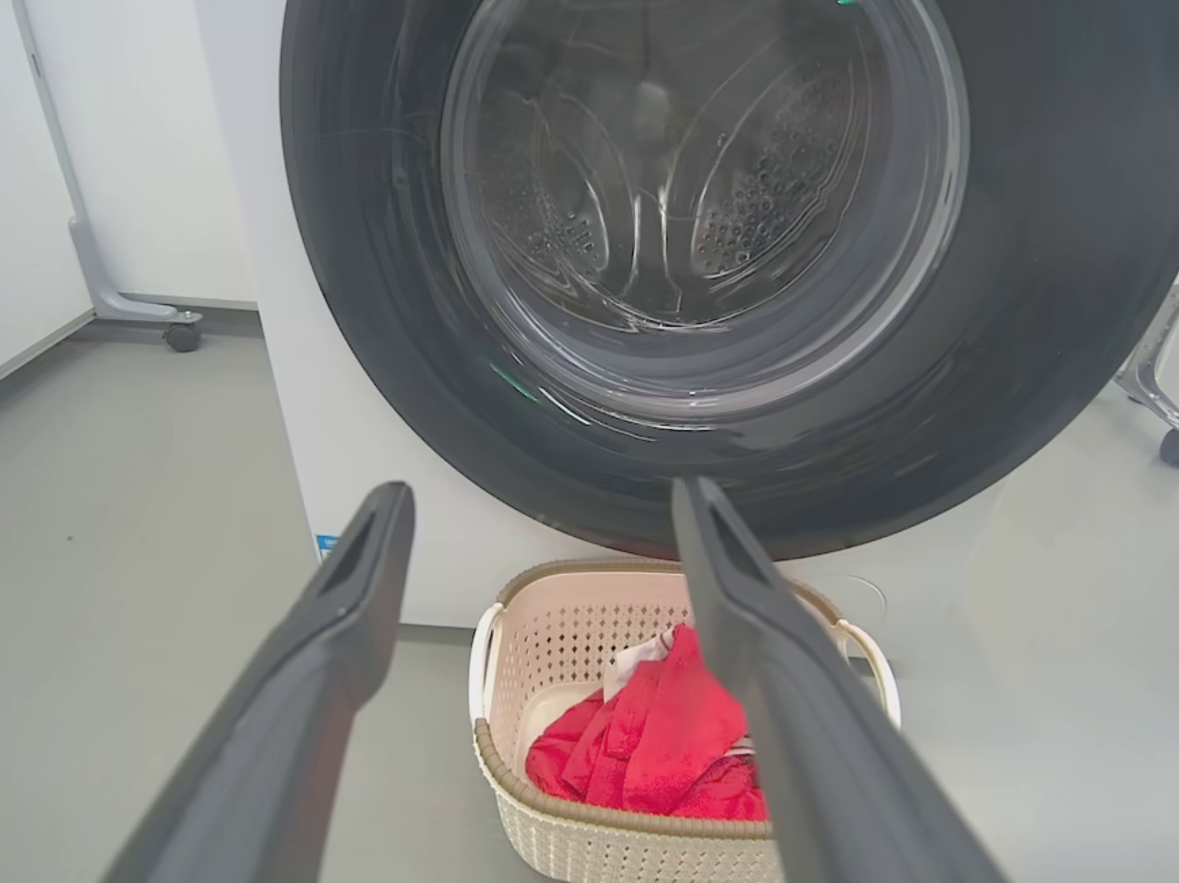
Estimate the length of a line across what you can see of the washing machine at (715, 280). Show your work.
Physical size ≈ 50.2 cm
Edges: (257, 280), (1171, 280)
Apparent size = 1171 - 257 = 914 px
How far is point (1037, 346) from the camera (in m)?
0.345
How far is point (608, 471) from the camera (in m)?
0.444
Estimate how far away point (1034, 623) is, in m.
0.648
